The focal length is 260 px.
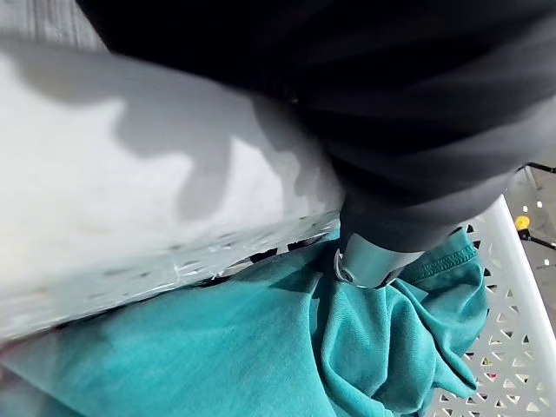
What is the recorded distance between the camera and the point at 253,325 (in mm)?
93

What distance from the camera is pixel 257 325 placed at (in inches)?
3.66

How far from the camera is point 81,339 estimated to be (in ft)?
0.249

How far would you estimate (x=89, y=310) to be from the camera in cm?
7.0

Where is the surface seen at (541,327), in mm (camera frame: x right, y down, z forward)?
(151, 65, 153)

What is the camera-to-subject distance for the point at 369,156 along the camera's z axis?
58 mm

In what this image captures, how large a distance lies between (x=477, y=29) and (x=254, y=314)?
0.303ft

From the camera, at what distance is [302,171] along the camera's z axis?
2.54 inches

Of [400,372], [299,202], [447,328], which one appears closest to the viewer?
[299,202]

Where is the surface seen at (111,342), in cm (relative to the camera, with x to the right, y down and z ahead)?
(-5.1, 3.7, 7.7)

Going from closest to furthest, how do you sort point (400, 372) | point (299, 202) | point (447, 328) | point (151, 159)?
point (151, 159) → point (299, 202) → point (400, 372) → point (447, 328)

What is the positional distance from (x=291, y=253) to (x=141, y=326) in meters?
0.058

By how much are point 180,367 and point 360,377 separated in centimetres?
6.9

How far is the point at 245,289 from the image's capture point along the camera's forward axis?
9.8 cm

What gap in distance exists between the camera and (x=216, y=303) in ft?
0.305

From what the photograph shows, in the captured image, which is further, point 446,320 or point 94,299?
point 446,320

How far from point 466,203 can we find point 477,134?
0.067 ft

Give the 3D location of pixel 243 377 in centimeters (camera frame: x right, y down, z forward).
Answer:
(-1.3, 5.2, 8.5)

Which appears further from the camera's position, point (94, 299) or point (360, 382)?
point (360, 382)

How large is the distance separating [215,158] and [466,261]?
17.1 cm

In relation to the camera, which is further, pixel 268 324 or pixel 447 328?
pixel 447 328

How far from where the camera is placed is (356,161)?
6.1 centimetres

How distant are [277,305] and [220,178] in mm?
61
